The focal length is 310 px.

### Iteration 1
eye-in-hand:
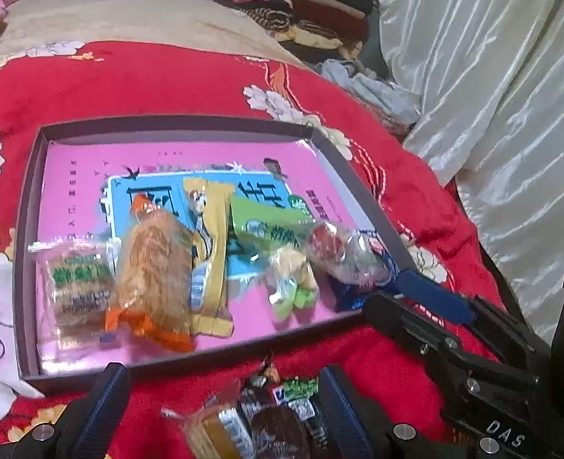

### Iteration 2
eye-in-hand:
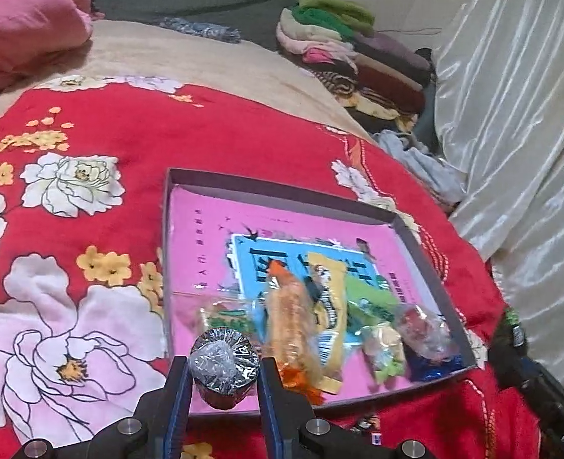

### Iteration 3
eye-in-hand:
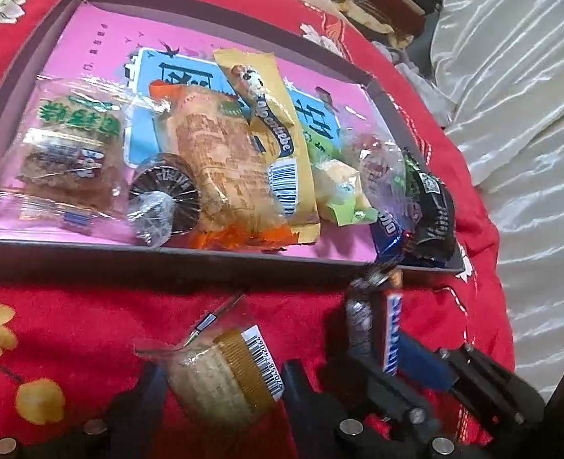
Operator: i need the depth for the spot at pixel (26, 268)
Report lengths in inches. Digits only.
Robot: 3.0
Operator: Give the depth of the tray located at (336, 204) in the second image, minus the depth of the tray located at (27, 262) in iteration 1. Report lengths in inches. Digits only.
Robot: 9.1
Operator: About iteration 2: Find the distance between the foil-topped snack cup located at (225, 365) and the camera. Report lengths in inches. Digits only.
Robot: 4.0
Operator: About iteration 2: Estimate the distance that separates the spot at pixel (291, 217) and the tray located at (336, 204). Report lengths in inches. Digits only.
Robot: 2.6
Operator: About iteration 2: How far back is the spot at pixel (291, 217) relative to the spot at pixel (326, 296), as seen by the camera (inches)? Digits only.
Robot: 4.3
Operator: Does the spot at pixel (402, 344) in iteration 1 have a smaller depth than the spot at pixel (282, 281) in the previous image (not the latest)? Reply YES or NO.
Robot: YES
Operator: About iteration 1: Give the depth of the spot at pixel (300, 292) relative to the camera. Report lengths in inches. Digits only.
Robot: 8.1
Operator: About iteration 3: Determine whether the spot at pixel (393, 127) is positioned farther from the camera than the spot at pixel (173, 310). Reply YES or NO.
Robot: YES
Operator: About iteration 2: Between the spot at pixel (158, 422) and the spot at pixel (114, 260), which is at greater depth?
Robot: spot at pixel (114, 260)
